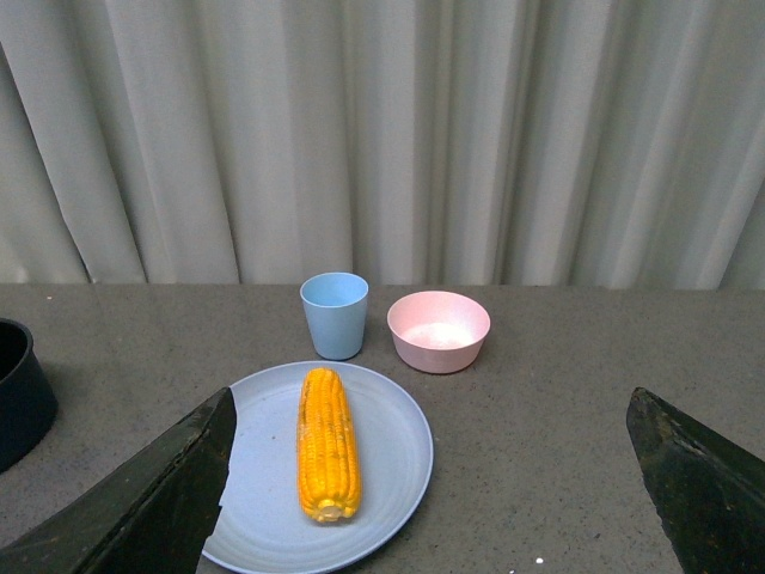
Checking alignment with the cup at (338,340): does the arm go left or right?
left

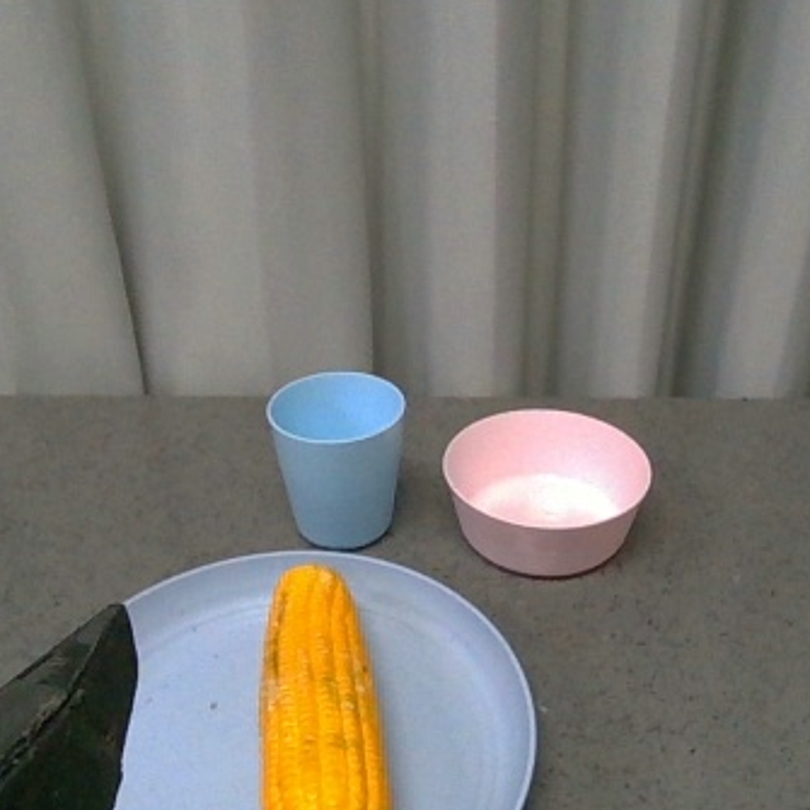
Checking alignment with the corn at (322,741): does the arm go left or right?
left

